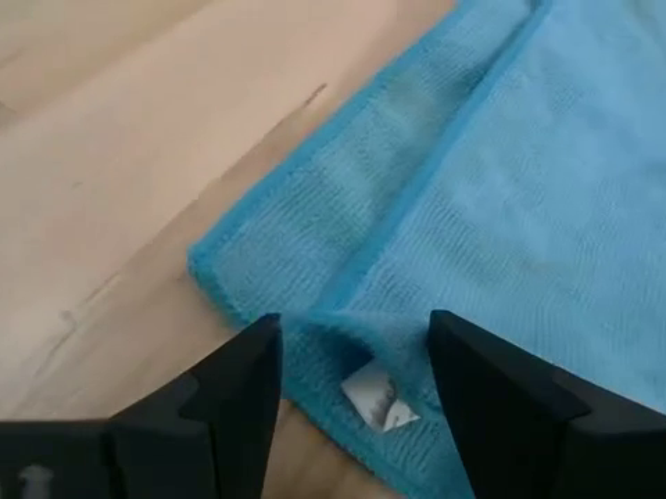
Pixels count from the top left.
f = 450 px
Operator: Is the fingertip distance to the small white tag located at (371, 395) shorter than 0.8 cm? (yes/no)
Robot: no
